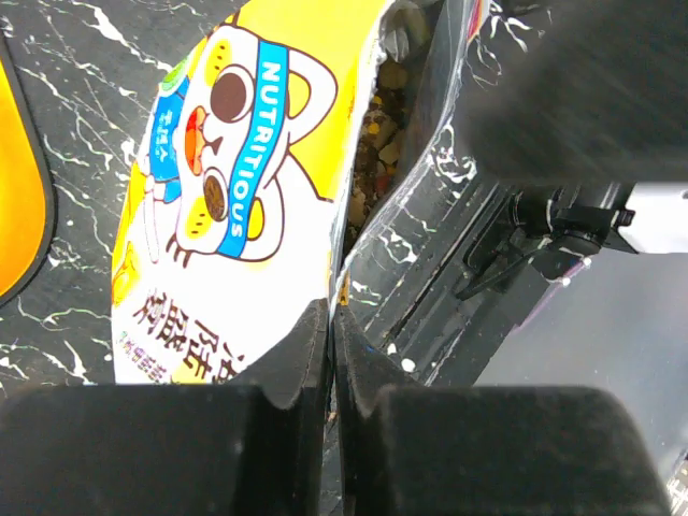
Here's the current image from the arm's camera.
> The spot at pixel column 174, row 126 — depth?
225 mm.
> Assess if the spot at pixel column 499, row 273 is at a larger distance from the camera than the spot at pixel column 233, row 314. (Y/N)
Y.
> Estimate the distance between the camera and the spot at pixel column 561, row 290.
515 mm.
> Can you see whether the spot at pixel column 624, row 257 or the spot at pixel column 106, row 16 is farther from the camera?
The spot at pixel column 624, row 257.
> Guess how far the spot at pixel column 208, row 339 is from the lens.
191 mm.
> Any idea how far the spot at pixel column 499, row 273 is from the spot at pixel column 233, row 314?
376 mm.
